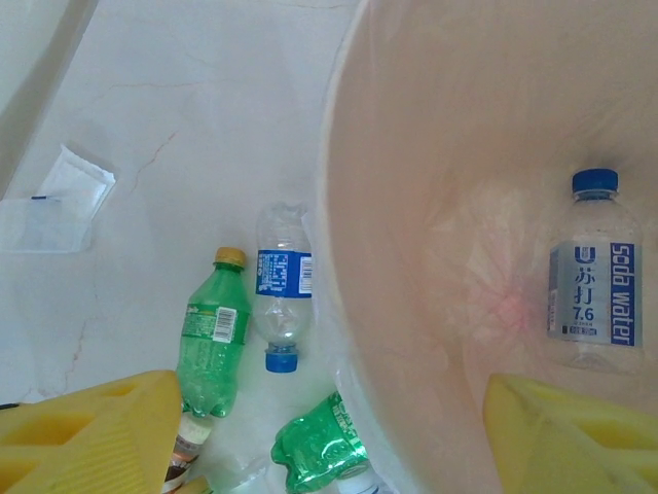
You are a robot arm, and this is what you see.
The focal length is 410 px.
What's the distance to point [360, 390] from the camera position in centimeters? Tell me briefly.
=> The depth of point [360, 390] is 9.5 cm.
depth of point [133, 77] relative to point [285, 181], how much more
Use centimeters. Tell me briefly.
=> Point [133, 77] is more remote from the camera than point [285, 181] by 7.8 cm.
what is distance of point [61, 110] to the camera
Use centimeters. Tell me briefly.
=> From the lens, point [61, 110] is about 53.6 cm away.
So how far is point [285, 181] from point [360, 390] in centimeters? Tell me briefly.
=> The real-world distance between point [285, 181] and point [360, 390] is approximately 36.4 cm.
